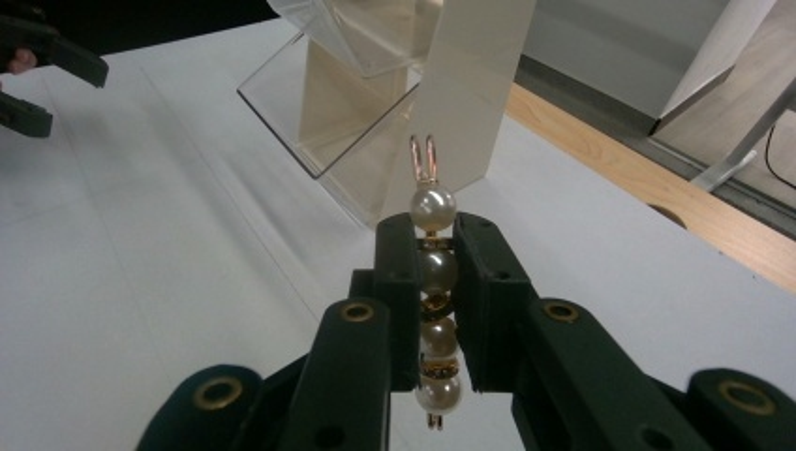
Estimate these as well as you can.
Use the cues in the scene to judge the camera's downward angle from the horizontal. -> roughly 48 degrees
